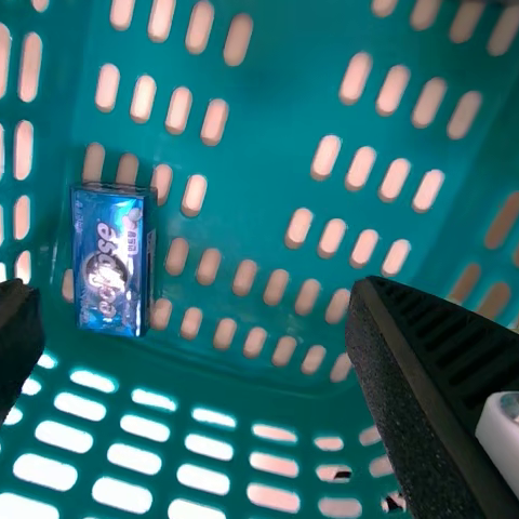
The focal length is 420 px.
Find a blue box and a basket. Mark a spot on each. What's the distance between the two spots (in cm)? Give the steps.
Blue box: at (114, 240), depth ≈ 20.4 cm
Basket: at (323, 143), depth ≈ 20.2 cm
Offset in the image plane ≈ 11.1 cm
Depth offset = 20.4 − 20.2 = 0.2 cm
Distance = √(offset in the image plane² + depth offset²) = √(11.1² + 0.2²) = 11.1 cm
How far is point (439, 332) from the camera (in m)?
0.09
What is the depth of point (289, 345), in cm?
24.2
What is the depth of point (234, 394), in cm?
24.3
